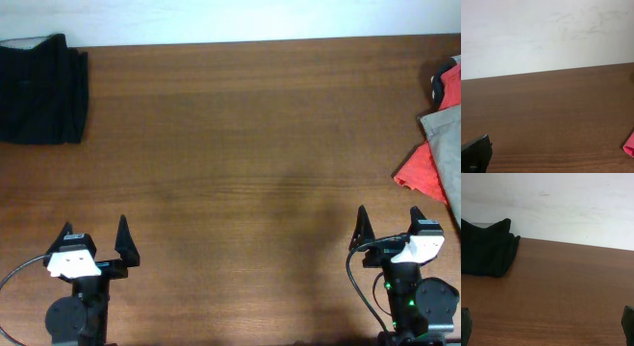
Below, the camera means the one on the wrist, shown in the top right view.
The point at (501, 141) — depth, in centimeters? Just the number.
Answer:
34.7
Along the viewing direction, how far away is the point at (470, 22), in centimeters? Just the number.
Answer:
57.4
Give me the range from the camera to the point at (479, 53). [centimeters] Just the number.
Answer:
63.0
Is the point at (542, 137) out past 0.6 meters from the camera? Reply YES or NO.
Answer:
NO
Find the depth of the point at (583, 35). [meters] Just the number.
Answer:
0.558
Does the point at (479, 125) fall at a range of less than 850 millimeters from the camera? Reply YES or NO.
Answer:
YES
